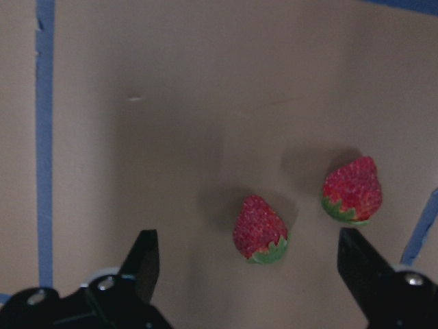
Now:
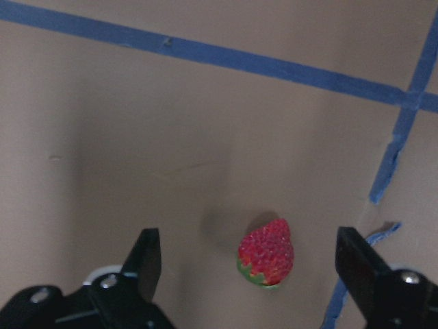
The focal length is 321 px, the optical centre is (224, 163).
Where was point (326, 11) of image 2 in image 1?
out of view
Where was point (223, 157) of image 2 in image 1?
[308, 91]
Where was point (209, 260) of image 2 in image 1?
[288, 200]
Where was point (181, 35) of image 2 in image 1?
out of view
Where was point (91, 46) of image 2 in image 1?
out of view
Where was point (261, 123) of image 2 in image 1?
[351, 53]
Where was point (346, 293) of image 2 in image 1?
[427, 232]
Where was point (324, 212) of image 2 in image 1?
[411, 149]
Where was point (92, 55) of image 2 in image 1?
out of view
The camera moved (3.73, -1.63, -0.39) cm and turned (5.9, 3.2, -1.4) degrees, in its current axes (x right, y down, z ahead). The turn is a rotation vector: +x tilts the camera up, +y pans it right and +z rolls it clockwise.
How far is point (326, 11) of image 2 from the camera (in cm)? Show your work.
Same point in image 1: out of view, so can't triangulate
Depth: about 16.7 cm
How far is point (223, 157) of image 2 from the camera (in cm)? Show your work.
Same point in image 1: (308, 91)
Lens distortion: small
With the camera's turn undone = (308, 91) rotated by (-5.9, -3.2, 1.4) degrees = (289, 128)
Shift in x = 289 - 223 = 66 px
Pixels from centre = 289 - 224 = 65 px
Depth = (focal length * move right - pixels from centre * move ahead) / shift = (321 * 3.73 - 65 * (-0.39)) / 66 = (1197.33 - (-25.35)) / 66 = 1222.68 / 66 = 18.5 cm
